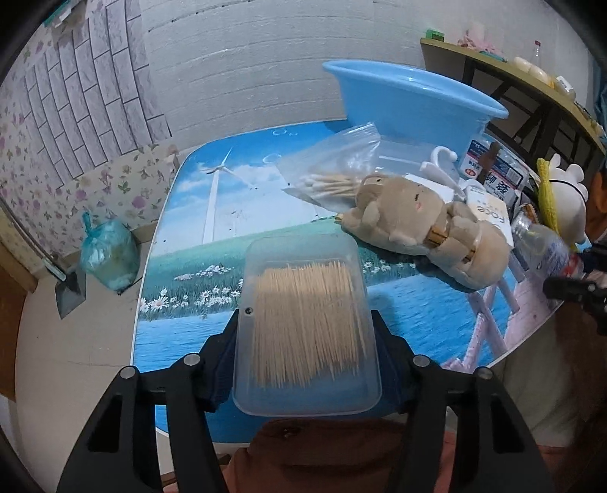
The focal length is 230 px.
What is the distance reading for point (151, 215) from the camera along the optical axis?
843 millimetres

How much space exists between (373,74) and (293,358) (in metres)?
0.23

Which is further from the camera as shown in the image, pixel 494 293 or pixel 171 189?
pixel 171 189

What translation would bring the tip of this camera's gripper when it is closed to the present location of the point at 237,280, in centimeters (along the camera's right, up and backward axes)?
(-4.5, 1.7, -2.0)

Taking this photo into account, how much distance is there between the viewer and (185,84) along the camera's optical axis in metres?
0.50

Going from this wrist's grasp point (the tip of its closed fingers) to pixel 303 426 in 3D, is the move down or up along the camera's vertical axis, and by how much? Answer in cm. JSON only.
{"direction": "down", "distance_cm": 4.3}

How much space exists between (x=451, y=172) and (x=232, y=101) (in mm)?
690

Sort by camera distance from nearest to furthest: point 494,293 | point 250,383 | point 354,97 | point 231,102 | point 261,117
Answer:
point 250,383
point 494,293
point 354,97
point 231,102
point 261,117

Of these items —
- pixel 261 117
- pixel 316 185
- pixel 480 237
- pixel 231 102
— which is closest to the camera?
pixel 480 237

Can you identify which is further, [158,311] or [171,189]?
[171,189]

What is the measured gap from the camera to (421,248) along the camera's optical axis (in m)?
0.12

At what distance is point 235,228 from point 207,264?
0.04 m

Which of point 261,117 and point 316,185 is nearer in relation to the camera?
point 316,185

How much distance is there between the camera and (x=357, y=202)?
0.14m

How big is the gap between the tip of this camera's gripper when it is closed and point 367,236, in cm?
5.9

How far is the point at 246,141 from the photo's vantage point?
28.7 cm

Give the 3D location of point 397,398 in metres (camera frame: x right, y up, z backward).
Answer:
(0.031, -0.049, -0.063)

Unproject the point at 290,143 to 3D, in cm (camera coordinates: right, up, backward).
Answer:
(-1.8, 13.9, -27.1)

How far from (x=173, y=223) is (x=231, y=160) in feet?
0.36

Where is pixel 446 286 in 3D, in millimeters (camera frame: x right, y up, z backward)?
(96, -23, -136)

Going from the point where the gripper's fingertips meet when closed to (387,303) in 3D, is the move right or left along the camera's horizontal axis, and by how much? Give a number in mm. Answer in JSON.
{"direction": "right", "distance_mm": 51}

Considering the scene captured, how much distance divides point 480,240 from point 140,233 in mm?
1164

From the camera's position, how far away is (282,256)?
0.12 meters

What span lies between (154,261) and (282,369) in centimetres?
14.5

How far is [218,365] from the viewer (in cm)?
7.5

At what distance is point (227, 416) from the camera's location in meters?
0.10

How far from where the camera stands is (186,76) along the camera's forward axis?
0.48 m
